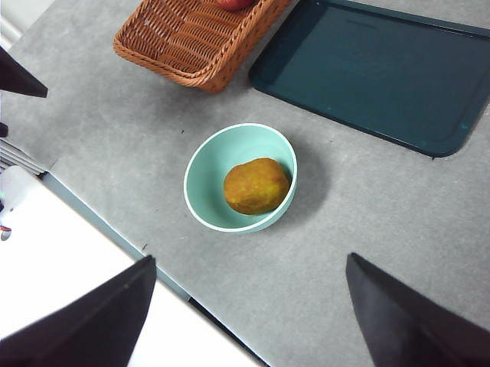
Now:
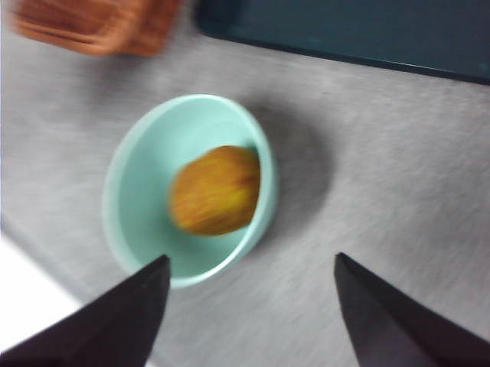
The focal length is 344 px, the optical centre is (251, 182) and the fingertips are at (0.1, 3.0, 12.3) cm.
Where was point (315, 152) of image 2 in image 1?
[319, 175]
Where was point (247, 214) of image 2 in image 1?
[274, 202]
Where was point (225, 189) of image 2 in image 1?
[266, 182]
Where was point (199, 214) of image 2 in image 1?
[246, 195]
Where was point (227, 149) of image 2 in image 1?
[269, 159]
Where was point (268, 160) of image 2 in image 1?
[295, 170]
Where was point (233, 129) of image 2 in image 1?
[272, 150]
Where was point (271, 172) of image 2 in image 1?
[296, 178]
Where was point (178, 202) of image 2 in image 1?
[232, 185]
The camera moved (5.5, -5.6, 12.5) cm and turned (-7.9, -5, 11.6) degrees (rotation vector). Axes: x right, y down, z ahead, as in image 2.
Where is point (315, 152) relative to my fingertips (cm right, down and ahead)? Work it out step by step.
Match in image 1: (319, 175)
Lens distortion: small
Corrected for the turn = (319, 175) rotated by (7.9, 5, -11.6) degrees = (344, 109)
Shift in y = 109 − 152 = -43 px
Pixels from centre = 109 − 182 = -73 px
Depth = (focal length × move down − pixels from centre × move ahead) ÷ shift = (344 × (-5.6) − (-73) × 12.5) ÷ (-43) = (-1926.4 − (-912.5)) ÷ (-43) = -1013.9 ÷ (-43) = 23.6 cm
Right of the camera = (x − centre x) × depth ÷ focal length = (315 − 251) × 23.6 ÷ 344 = 4.4 cm
Down from the camera = (y − centre y) × depth ÷ focal length = (152 − 182) × 23.6 ÷ 344 = -2.1 cm
Offset = (right, down, depth) − fingertips = (4.4, -2.1, 23.6) − (0.1, 3.0, 12.3) = (4.3, -5.1, 11.3) cm
Between the fingers? no
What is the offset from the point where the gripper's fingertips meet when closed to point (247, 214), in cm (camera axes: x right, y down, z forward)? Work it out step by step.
Match in image 1: (274, 202)
Lens distortion: small
Corrected for the turn = (274, 202) rotated by (7.9, 5, -11.6) degrees = (303, 147)
Shift in y = 147 − 214 = -67 px
Pixels from centre = 147 − 182 = -35 px
Depth = (focal length × move down − pixels from centre × move ahead) ÷ shift = (344 × (-5.6) − (-35) × 12.5) ÷ (-67) = (-1926.4 − (-437.5)) ÷ (-67) = -1488.9 ÷ (-67) = 22.2 cm
Right of the camera = (x − centre x) × depth ÷ focal length = (247 − 251) × 22.2 ÷ 344 = -0.3 cm
Down from the camera = (y − centre y) × depth ÷ focal length = (214 − 182) × 22.2 ÷ 344 = 2.1 cm
Offset = (right, down, depth) − fingertips = (-0.3, 2.1, 22.2) − (0.1, 3.0, 12.3) = (-0.4, -0.9, 9.9) cm
Between the fingers? no
